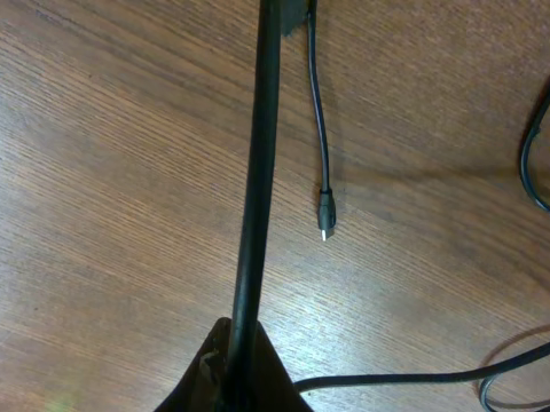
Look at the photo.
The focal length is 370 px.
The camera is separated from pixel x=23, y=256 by 195 millimeters.
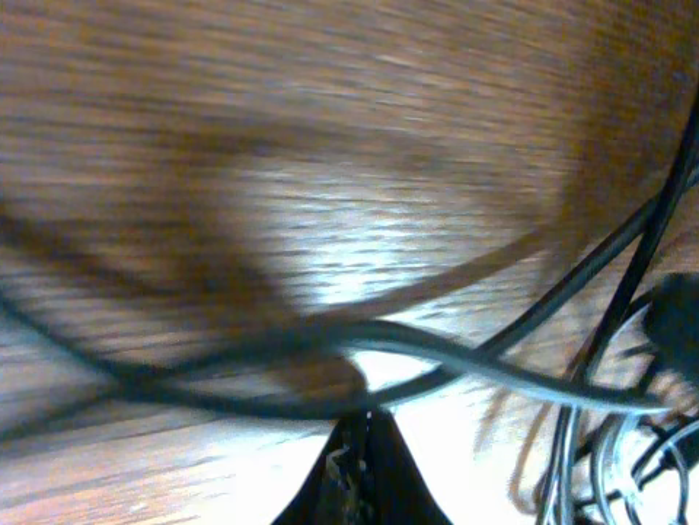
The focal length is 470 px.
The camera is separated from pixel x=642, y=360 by 136 millimeters.
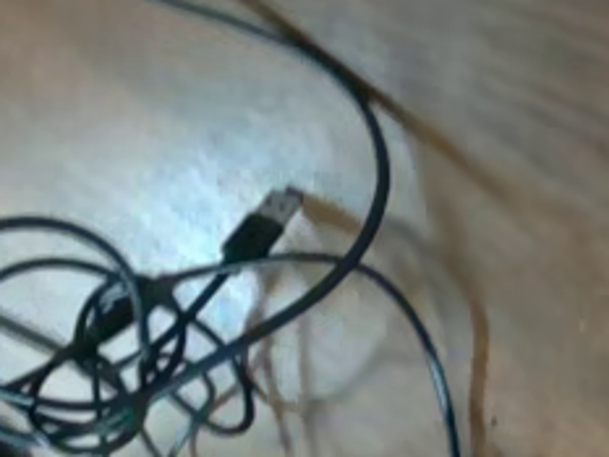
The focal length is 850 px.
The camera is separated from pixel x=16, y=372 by 470 millimeters.
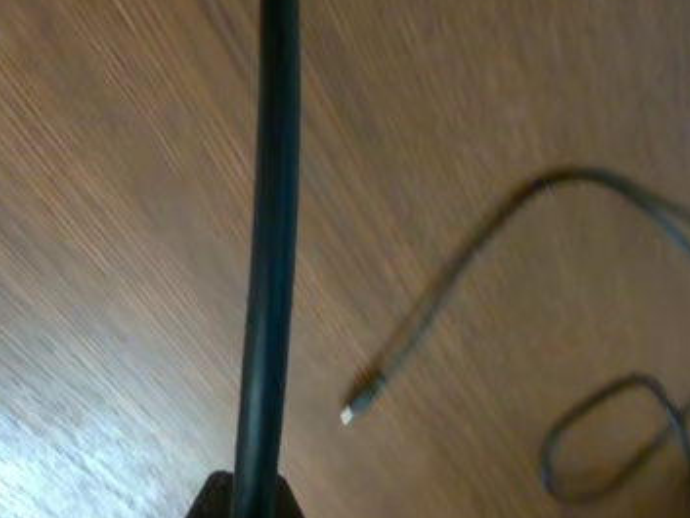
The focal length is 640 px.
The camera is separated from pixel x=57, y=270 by 214 millimeters.
